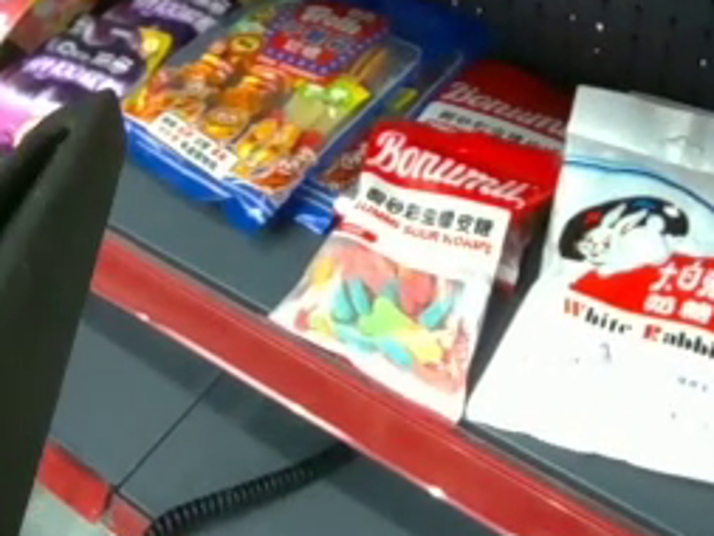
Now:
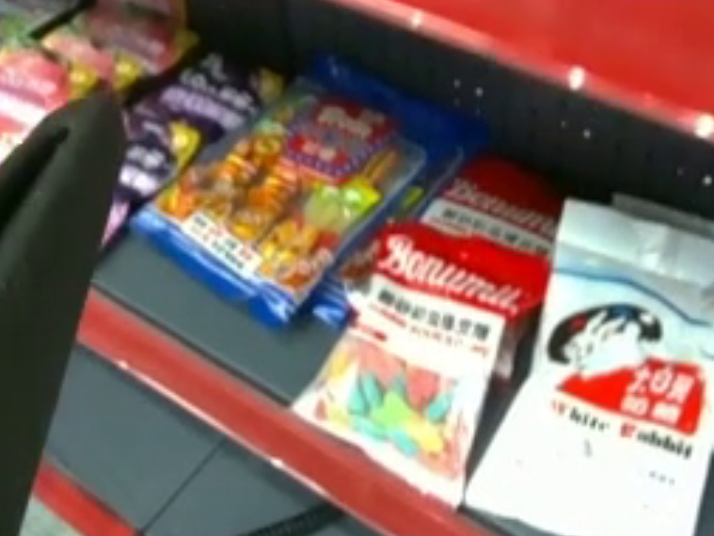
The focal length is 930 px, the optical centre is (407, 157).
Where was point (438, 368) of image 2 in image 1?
[435, 269]
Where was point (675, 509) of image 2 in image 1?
[709, 419]
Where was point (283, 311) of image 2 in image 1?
[260, 215]
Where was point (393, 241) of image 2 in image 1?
[384, 137]
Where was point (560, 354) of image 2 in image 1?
[573, 250]
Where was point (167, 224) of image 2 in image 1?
[133, 125]
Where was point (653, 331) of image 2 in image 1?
[679, 225]
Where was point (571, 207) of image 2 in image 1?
[584, 96]
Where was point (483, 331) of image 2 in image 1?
[486, 227]
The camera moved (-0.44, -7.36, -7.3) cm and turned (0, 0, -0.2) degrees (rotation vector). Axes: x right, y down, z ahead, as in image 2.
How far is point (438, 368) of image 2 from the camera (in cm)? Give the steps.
Same point in image 1: (435, 269)
Lens distortion: small
With the camera's turn undone = (435, 269) rotated by (0, 0, 0.2) degrees = (435, 269)
Disparity in y = 269 - 368 = -99 px
Pixels from centre = 269 - 157 = 112 px
Depth = (focal length * move down - pixels from centre * move ahead) / disparity = (930 * (-7.36) - 112 * (-7.3)) / (-99) = (-6844.8 - (-817.6)) / (-99) = -6027.2 / (-99) = 60.9 cm
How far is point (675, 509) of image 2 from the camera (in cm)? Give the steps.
Same point in image 1: (709, 419)
Lens distortion: small
With the camera's turn undone = (709, 419) rotated by (0, 0, 0.2) degrees = (708, 420)
Disparity in y = 420 - 509 = -89 px
Pixels from centre = 420 - 157 = 263 px
Depth = (focal length * move down - pixels from centre * move ahead) / disparity = (930 * (-7.36) - 263 * (-7.3)) / (-89) = (-6844.8 - (-1919.9)) / (-89) = -4924.9 / (-89) = 55.3 cm
